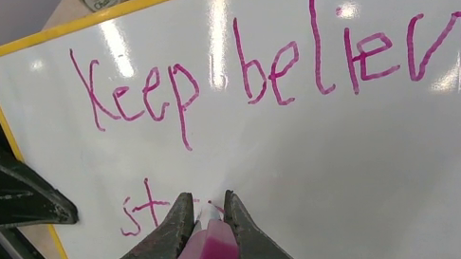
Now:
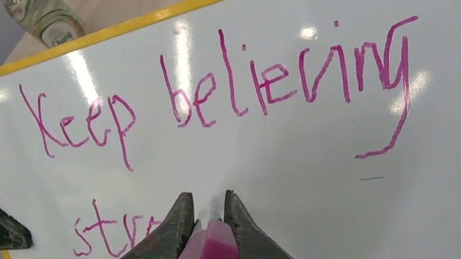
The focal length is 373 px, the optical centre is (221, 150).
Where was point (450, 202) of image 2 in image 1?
out of view
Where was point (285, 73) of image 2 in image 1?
[387, 44]
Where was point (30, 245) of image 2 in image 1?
[76, 221]
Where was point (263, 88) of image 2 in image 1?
[357, 62]
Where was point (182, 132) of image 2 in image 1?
[253, 109]
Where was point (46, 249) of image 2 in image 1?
[91, 227]
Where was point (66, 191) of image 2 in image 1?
[117, 167]
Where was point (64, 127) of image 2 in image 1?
[118, 98]
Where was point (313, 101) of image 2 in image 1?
[420, 80]
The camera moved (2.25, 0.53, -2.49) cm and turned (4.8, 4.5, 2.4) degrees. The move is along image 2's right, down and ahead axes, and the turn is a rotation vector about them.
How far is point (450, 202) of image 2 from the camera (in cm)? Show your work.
Match in image 1: out of view, so can't triangulate
Estimated depth ≈ 17.9 cm
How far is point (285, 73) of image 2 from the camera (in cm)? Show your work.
Match in image 1: (387, 44)
Lens distortion: small
With the camera's turn undone = (387, 44) rotated by (-4.8, -4.5, -2.4) degrees = (346, 74)
Shift in x = 346 − 285 = 61 px
Pixels from centre = 346 − 221 = 125 px
Depth = (focal length × move right − pixels from centre × move ahead) ÷ shift = (373 × 2.25 − 125 × (-2.49)) ÷ 61 = (839.25 − (-311.25)) ÷ 61 = 1150.5 ÷ 61 = 18.9 cm
